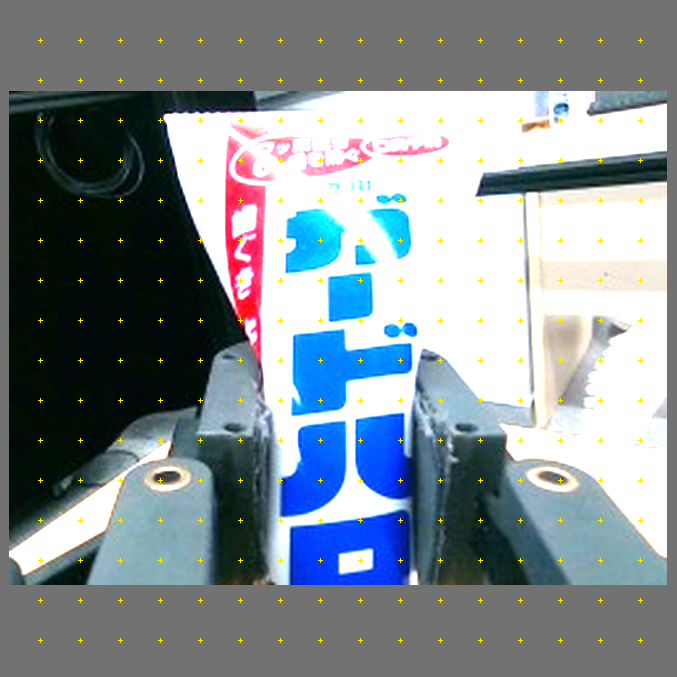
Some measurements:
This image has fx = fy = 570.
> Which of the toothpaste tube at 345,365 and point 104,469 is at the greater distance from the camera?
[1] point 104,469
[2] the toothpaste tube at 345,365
[1]
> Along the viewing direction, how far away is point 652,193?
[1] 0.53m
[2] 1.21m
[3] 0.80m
[2]
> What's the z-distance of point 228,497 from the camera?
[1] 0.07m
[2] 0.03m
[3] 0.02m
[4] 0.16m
[1]
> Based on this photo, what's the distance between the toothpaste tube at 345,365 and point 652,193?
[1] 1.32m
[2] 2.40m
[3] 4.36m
[1]
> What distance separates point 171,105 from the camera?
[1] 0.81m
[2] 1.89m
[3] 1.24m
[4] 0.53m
[3]
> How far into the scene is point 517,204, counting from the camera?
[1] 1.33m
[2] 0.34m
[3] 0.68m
[1]
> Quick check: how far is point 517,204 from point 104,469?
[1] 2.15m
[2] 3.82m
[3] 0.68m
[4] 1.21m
[4]
